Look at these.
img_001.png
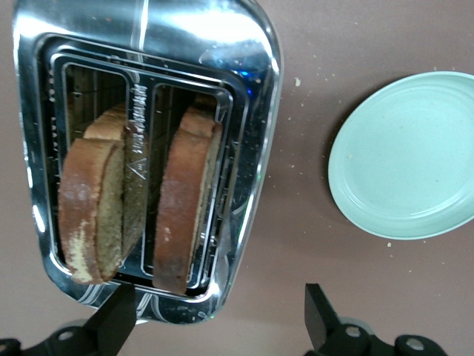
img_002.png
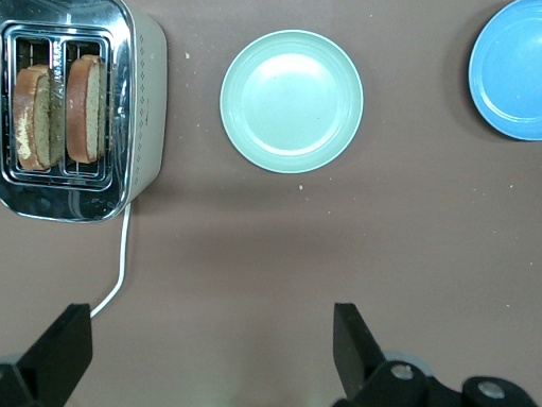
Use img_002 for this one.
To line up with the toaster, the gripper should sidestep left.
